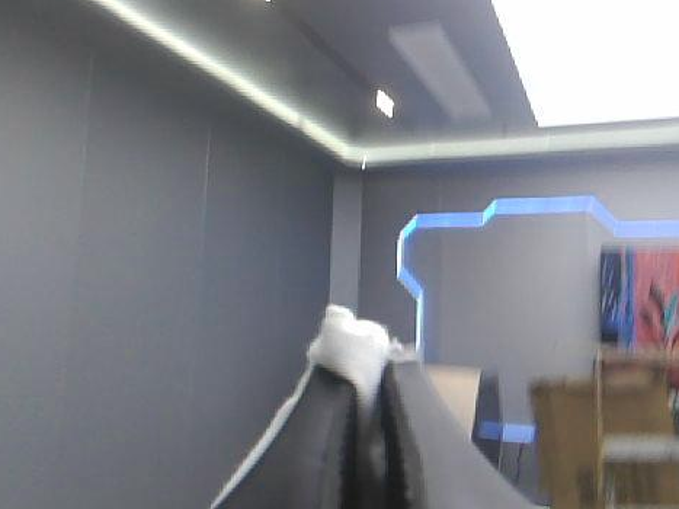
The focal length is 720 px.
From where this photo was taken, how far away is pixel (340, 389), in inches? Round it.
4 in
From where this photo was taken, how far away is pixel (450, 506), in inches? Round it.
3 in
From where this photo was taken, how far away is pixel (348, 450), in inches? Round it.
4 in
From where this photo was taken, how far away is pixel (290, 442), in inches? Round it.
4 in
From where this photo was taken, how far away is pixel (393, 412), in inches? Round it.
4 in
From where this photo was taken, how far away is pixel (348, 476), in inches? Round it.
4 in
